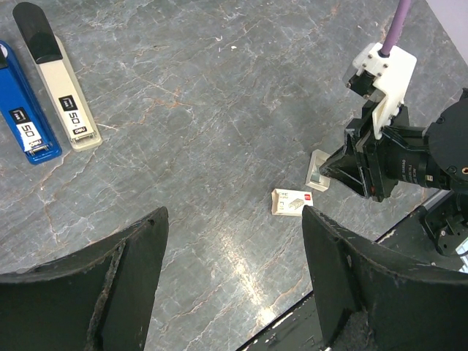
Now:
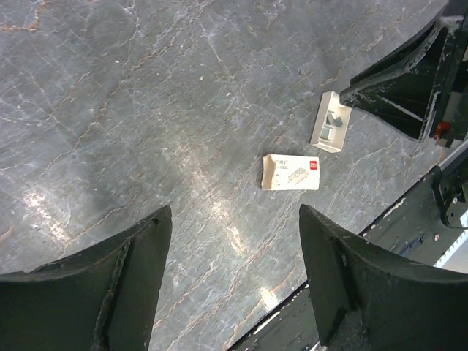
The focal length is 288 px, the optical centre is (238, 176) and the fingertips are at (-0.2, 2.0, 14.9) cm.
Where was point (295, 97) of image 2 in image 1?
[291, 155]
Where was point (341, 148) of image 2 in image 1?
[329, 188]
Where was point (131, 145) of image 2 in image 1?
[187, 182]
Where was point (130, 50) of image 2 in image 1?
[189, 130]
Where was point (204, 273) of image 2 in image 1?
[232, 271]
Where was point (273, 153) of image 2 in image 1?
[277, 188]
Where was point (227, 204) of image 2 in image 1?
[247, 223]
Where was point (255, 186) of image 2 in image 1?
[267, 212]
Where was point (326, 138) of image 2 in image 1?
[317, 181]
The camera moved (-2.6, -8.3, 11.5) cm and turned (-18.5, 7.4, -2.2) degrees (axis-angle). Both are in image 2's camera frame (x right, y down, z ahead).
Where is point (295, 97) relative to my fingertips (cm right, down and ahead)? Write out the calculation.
In image 1: (291, 155)
Lens distortion: small
With the camera's turn undone = (291, 155) rotated by (18.5, -7.4, 2.2) degrees = (258, 58)
Disparity in y = 58 - 97 = -39 px
Pixels from centre = 58 - 176 = -118 px
Depth = (focal length * move down - pixels from centre * move ahead) / disparity = (288 * (-8.3) - (-118) * 11.5) / (-39) = (-2390.4 - (-1357)) / (-39) = -1033.4 / (-39) = 26.5 cm
Right of the camera = (x - centre x) * depth / focal length = (295 - 238) * 26.5 / 288 = 5.2 cm
Down from the camera = (y - centre y) * depth / focal length = (97 - 176) * 26.5 / 288 = -7.3 cm
Offset = (right, down, depth) - fingertips = (5.2, -7.3, 26.5) - (-0.2, 2.0, 14.9) = (5.4, -9.3, 11.6) cm
Is that point where the fingertips would close? no
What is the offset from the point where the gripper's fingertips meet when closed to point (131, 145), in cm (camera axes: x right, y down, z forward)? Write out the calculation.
In image 1: (187, 182)
Lens distortion: small
With the camera's turn undone = (187, 182) rotated by (18.5, -7.4, 2.2) degrees = (145, 82)
Disparity in y = 82 - 145 = -63 px
Pixels from centre = 82 - 176 = -94 px
Depth = (focal length * move down - pixels from centre * move ahead) / disparity = (288 * (-8.3) - (-94) * 11.5) / (-63) = (-2390.4 - (-1081)) / (-63) = -1309.4 / (-63) = 20.8 cm
Right of the camera = (x - centre x) * depth / focal length = (131 - 238) * 20.8 / 288 = -7.7 cm
Down from the camera = (y - centre y) * depth / focal length = (145 - 176) * 20.8 / 288 = -2.2 cm
Offset = (right, down, depth) - fingertips = (-7.7, -2.2, 20.8) - (-0.2, 2.0, 14.9) = (-7.5, -4.2, 5.9) cm
Is that point where the fingertips would close? no
